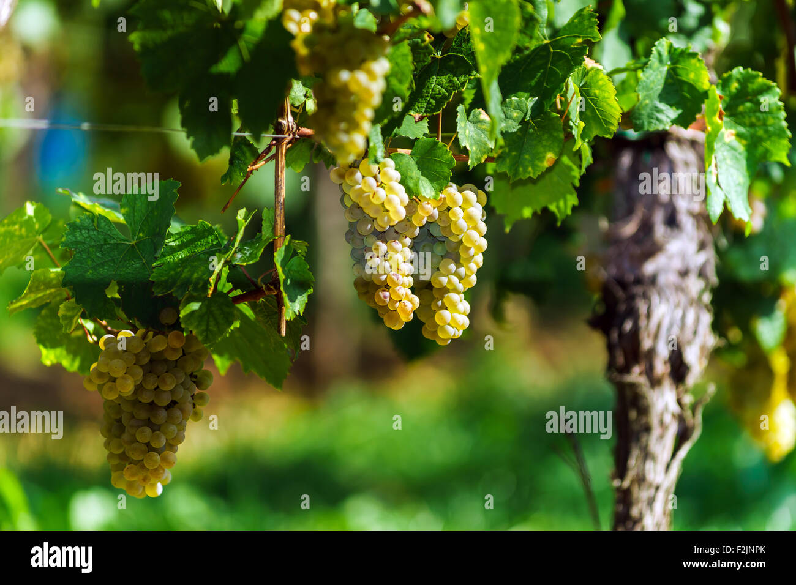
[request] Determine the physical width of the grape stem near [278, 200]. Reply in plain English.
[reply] The grape stem near [278, 200] is roughly 0.3 in across.
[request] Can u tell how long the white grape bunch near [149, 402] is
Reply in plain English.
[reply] Judging from the image, the white grape bunch near [149, 402] is about 5.6 in long.
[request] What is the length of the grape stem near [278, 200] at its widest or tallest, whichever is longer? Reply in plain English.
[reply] Along its longest axis, the grape stem near [278, 200] measures 6.7 in.
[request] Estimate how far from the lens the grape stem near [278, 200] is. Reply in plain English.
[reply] Relative to the camera, the grape stem near [278, 200] sits at a depth of 30.3 in.
